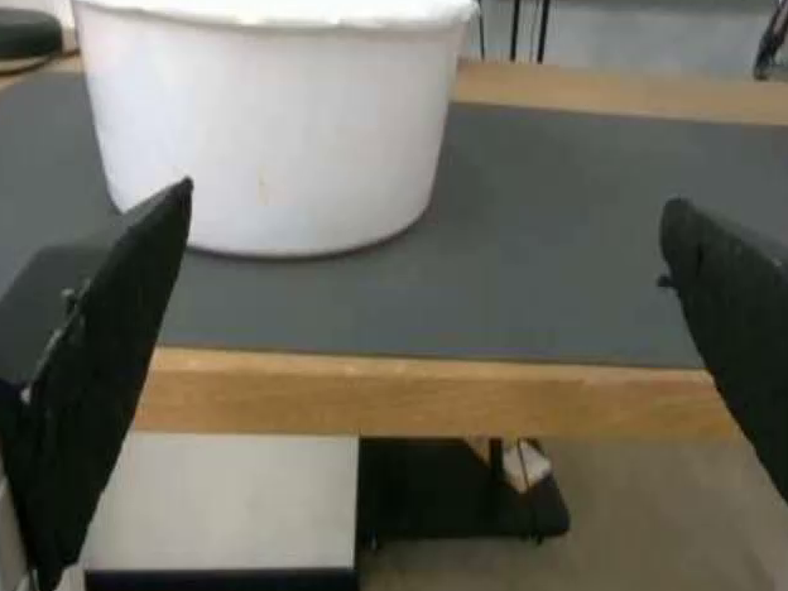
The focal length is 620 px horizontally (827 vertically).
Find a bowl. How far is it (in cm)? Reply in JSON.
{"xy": [267, 109], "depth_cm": 28.0}
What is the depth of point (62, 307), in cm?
8.8
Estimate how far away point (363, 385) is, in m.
0.26
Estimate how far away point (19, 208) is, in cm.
34.1
